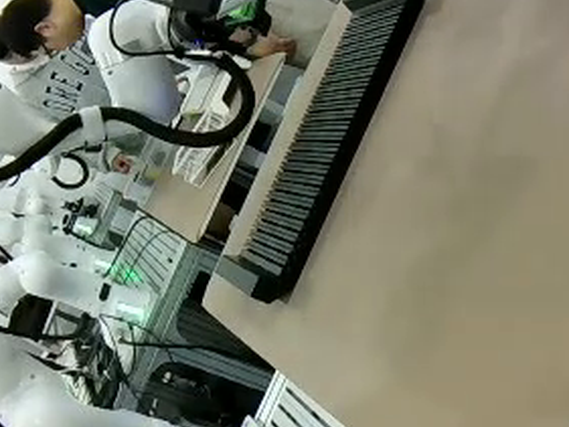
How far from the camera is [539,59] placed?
64.4 cm

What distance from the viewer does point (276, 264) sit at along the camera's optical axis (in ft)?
3.015

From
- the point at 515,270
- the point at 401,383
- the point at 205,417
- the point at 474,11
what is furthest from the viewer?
the point at 205,417

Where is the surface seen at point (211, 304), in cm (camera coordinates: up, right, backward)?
(-14.5, -11.8, -116.4)

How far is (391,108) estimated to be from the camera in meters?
0.879

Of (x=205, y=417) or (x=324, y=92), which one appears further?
(x=205, y=417)

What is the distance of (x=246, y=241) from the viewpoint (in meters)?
1.049

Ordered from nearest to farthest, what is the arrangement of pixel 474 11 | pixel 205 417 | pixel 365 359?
pixel 365 359, pixel 474 11, pixel 205 417

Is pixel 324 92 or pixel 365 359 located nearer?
pixel 365 359

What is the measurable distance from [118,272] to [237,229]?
1659 millimetres

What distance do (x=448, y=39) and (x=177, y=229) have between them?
1.560m

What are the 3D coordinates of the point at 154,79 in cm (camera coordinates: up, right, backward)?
(18.8, -18.4, -101.1)

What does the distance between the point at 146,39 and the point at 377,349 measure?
52.5 cm

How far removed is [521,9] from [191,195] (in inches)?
66.06

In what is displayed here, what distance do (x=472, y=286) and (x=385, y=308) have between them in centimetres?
12.5

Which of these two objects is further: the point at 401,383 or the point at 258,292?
the point at 258,292

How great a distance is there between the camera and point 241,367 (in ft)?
7.291

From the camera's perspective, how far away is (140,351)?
6.809ft

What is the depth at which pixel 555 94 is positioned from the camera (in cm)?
60.1

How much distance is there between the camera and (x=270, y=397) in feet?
3.874

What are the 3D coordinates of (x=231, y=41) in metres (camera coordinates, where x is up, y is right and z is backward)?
(0.222, -0.070, -0.927)

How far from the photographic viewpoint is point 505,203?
60.3 centimetres

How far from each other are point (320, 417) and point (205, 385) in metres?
1.631
